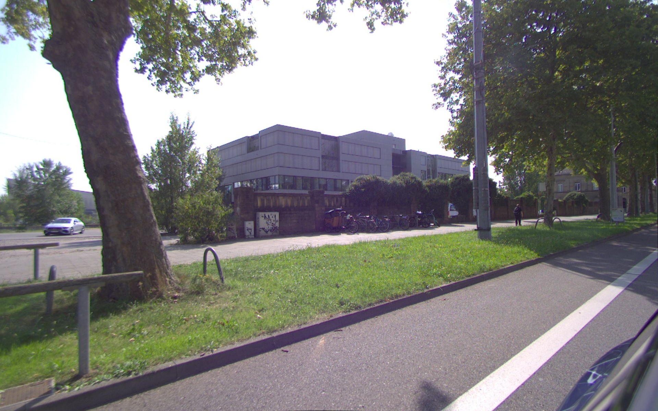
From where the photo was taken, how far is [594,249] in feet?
36.1

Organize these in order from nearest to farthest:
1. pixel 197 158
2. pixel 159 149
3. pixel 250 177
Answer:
pixel 197 158 < pixel 159 149 < pixel 250 177

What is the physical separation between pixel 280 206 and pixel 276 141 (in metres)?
42.6

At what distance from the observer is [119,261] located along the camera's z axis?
5.04 m

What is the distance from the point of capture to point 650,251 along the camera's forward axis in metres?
10.8

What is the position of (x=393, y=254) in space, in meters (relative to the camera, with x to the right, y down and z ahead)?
(1.90, 1.39, 9.31)

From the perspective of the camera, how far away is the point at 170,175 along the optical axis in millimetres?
25157

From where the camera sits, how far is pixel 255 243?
13.4 m

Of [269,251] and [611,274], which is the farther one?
[269,251]

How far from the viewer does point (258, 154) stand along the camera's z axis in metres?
63.5

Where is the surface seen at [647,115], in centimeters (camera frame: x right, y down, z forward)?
(2178, -560, 2291)

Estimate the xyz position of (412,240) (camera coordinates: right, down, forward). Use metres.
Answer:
(3.35, 1.44, 13.02)

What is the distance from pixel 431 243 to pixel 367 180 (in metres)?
11.5

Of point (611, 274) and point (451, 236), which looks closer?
point (611, 274)

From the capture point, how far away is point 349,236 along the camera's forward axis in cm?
1591

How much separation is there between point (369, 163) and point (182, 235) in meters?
62.5

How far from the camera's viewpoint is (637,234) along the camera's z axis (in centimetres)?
1712

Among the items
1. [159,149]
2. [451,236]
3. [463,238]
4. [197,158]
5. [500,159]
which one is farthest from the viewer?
[500,159]

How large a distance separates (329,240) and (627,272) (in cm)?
931

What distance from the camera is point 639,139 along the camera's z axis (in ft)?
95.7

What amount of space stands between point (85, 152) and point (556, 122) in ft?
59.4

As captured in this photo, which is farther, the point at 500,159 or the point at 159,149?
the point at 500,159

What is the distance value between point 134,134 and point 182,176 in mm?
23586
